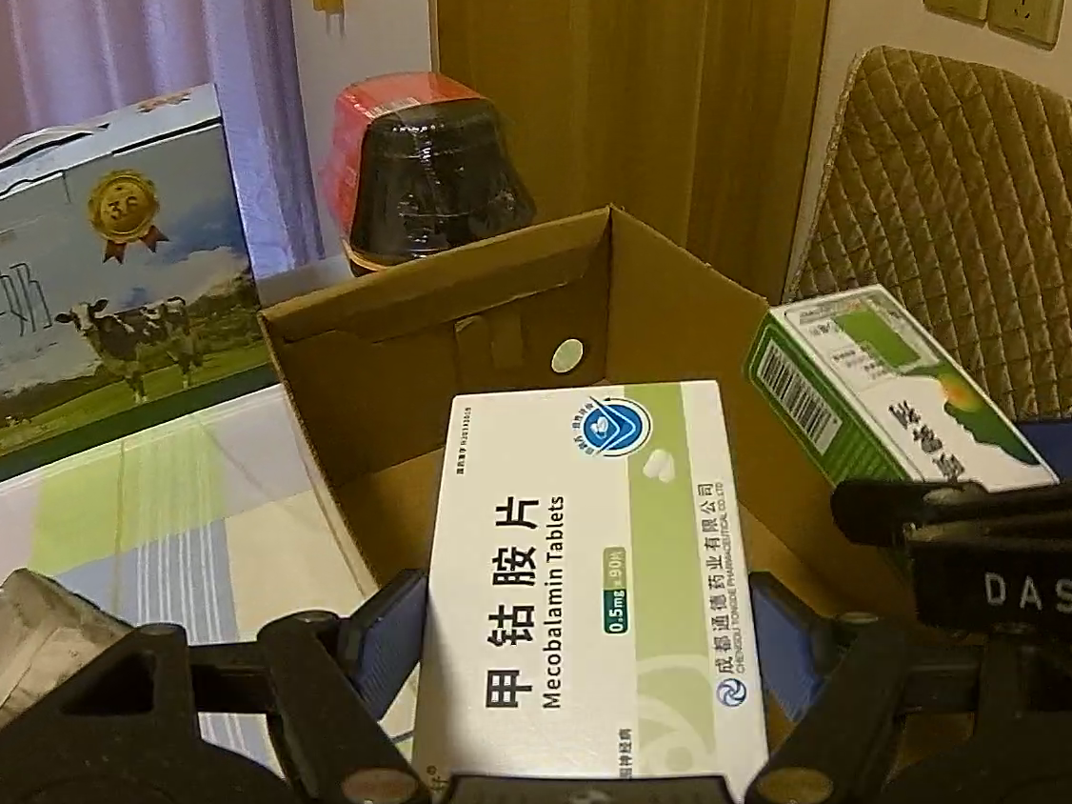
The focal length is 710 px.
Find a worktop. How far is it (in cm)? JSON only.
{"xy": [155, 512], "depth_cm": 38.3}
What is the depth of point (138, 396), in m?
0.42
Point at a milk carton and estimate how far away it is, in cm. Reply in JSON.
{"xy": [60, 283], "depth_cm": 34.7}
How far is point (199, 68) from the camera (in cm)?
105.7
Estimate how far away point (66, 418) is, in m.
0.40
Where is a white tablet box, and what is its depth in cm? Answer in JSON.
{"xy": [593, 578], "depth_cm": 14.6}
